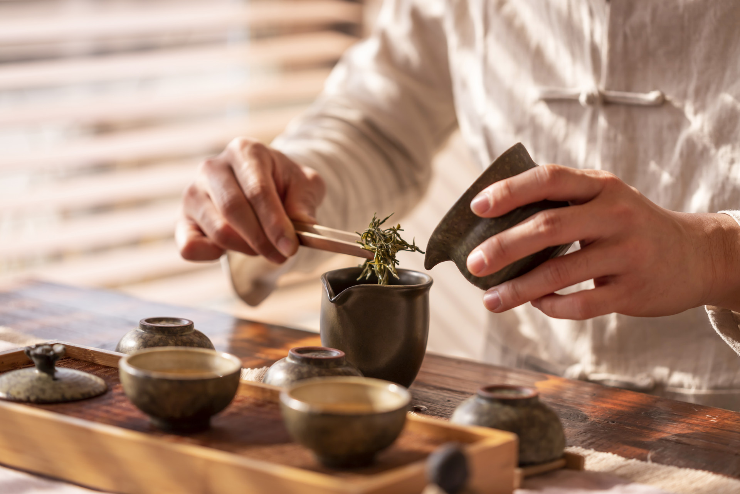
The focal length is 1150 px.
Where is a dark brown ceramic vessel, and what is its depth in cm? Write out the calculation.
Location: (481, 229)
Endpoints: (430, 269), (535, 164)
Span in pixels = √((535 - 430)² + (269 - 164)²) = 148 px
Actual span ≈ 9.3 cm
Distance = focal length × actual span / span in pixels = 1150 × 9.3 / 148 = 72.3 cm
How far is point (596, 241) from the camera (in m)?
0.75
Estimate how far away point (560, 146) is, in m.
1.04
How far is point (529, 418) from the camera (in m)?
0.64
